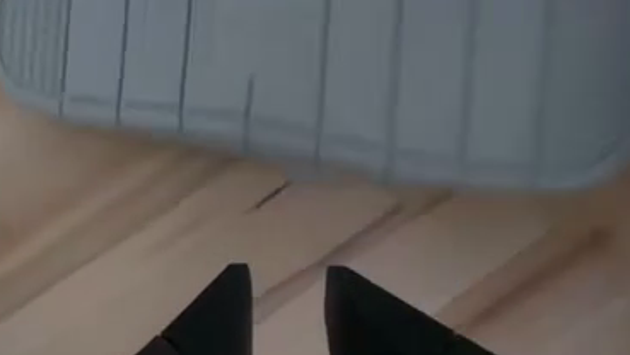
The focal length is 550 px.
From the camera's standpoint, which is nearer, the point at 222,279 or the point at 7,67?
the point at 222,279

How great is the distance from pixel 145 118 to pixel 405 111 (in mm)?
98

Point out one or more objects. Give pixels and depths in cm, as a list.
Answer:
- sole (321, 50): 20.9 cm

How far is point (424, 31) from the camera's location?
211 millimetres

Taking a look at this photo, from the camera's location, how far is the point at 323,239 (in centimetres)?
27.2

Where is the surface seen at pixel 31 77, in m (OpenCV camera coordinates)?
(-0.118, -0.042, 0.217)

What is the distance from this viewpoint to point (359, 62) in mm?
209

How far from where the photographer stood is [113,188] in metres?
0.254

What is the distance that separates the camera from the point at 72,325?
25.1cm

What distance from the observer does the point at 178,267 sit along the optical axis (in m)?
0.260

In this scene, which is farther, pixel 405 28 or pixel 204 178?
pixel 204 178

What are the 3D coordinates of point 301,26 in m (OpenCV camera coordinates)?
(-0.006, -0.056, 0.210)

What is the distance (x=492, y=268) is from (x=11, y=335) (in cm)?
23.8

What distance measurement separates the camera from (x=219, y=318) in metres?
0.078

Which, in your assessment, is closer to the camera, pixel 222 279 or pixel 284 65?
pixel 222 279

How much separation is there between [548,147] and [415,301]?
104 mm

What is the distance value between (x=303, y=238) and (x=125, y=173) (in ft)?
0.299

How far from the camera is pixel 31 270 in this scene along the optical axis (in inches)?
9.74
